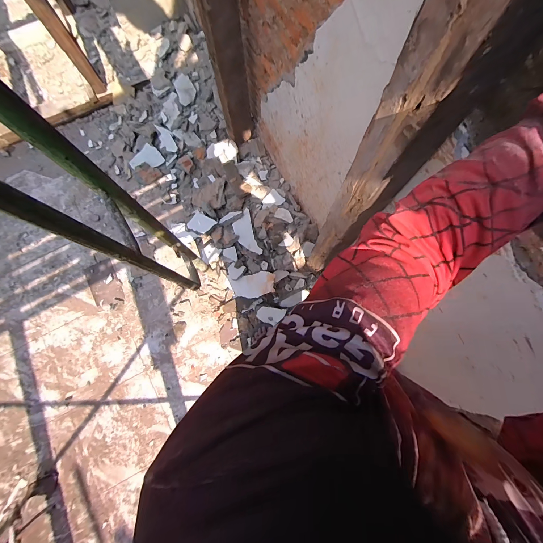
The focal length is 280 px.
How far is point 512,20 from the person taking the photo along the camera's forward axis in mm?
248

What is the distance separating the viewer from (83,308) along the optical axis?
137.5 cm

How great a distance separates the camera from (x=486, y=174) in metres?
0.226

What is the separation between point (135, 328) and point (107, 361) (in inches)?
7.41

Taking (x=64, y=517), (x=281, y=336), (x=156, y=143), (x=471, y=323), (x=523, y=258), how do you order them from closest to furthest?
(x=281, y=336) → (x=523, y=258) → (x=471, y=323) → (x=64, y=517) → (x=156, y=143)

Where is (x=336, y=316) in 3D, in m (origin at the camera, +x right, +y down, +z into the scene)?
(0.050, 0.035, 0.214)

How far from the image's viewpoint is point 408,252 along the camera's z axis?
246mm

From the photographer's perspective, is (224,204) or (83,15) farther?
(83,15)

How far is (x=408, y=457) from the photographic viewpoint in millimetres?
178

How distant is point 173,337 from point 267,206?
31.72 inches

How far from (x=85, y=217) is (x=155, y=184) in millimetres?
407

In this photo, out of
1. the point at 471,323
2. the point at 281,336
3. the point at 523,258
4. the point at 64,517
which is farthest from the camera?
the point at 64,517

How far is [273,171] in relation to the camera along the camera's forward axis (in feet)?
4.735

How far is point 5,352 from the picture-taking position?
132.7cm

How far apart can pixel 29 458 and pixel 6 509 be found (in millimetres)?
171

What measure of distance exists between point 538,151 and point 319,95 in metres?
0.715

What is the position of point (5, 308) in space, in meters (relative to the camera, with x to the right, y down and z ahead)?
(-1.261, 0.178, 1.320)

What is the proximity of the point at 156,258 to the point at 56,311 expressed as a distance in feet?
1.745

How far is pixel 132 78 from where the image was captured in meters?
1.578

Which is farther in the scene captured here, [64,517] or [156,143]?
[156,143]

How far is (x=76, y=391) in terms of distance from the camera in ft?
4.125

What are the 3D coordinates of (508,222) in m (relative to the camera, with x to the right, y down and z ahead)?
(0.196, -0.040, 0.230)

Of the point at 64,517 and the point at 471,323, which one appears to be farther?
the point at 64,517
